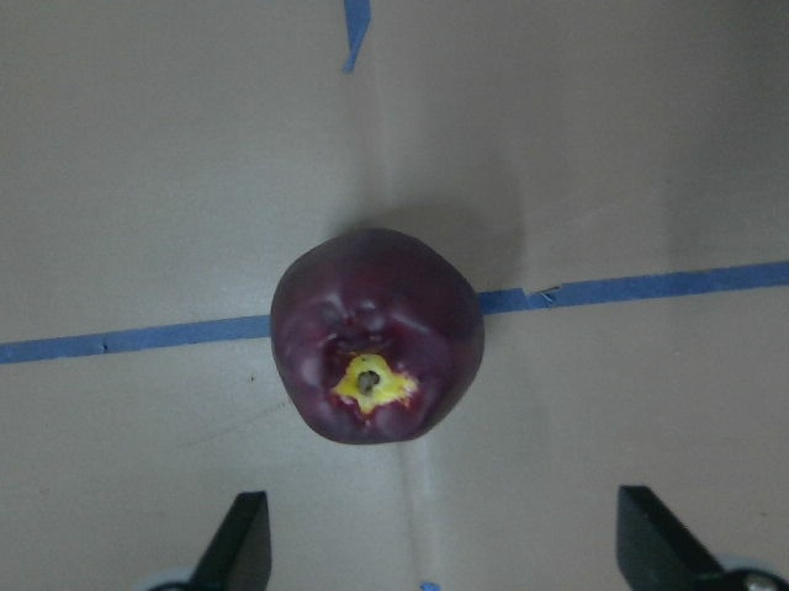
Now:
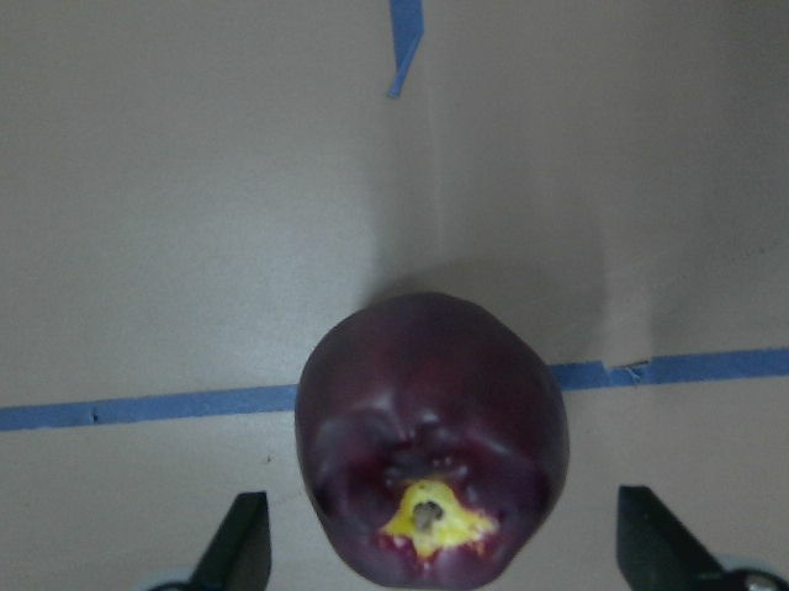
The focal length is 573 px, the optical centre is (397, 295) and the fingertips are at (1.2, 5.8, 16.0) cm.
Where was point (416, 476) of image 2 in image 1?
[358, 349]
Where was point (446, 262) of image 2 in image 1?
[394, 209]
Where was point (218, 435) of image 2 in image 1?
[210, 358]
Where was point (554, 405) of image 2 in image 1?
[469, 308]
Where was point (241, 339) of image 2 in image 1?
[227, 276]
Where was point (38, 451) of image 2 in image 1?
[56, 377]
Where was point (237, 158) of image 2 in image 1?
[220, 125]
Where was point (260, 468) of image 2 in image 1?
[246, 386]
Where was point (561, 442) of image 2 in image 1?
[473, 333]
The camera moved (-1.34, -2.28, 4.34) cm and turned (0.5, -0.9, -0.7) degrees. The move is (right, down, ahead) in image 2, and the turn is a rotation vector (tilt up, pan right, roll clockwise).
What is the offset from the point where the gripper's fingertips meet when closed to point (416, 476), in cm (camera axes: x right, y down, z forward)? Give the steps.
Same point in image 1: (358, 349)
Lens distortion: small
Corrected for the turn = (358, 349) rotated by (-0.5, 0.9, 0.7) degrees = (366, 354)
Shift in y = 354 - 476 = -122 px
Pixels from centre = 354 - 295 = 59 px
Depth = (focal length * move down - pixels from centre * move ahead) / shift = (573 * (-2.28) - 59 * 4.34) / (-122) = (-1306.44 - 256.06) / (-122) = -1562.5 / (-122) = 12.8 cm
Right of the camera = (x - centre x) * depth / focal length = (416 - 397) * 12.8 / 573 = 0.4 cm
Down from the camera = (y - centre y) * depth / focal length = (476 - 295) * 12.8 / 573 = 4.0 cm
From the fingertips = (right, down, depth) - fingertips = (0.4, 4.0, 12.8) - (1.2, 5.8, 16.0) = (-0.8, -1.8, -3.2) cm
Between the fingers? no
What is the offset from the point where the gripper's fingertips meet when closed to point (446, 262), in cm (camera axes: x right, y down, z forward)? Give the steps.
Same point in image 1: (394, 209)
Lens distortion: small
Corrected for the turn = (394, 209) rotated by (-0.5, 0.9, 0.7) degrees = (404, 214)
Shift in y = 214 - 262 = -48 px
Pixels from centre = 214 - 295 = -81 px
Depth = (focal length * move down - pixels from centre * move ahead) / shift = (573 * (-2.28) - (-81) * 4.34) / (-48) = (-1306.44 - (-351.54)) / (-48) = -954.9 / (-48) = 19.9 cm
Right of the camera = (x - centre x) * depth / focal length = (446 - 397) * 19.9 / 573 = 1.7 cm
Down from the camera = (y - centre y) * depth / focal length = (262 - 295) * 19.9 / 573 = -1.1 cm
From the fingertips = (right, down, depth) - fingertips = (1.7, -1.1, 19.9) - (1.2, 5.8, 16.0) = (0.5, -6.9, 3.9) cm
Between the fingers? no
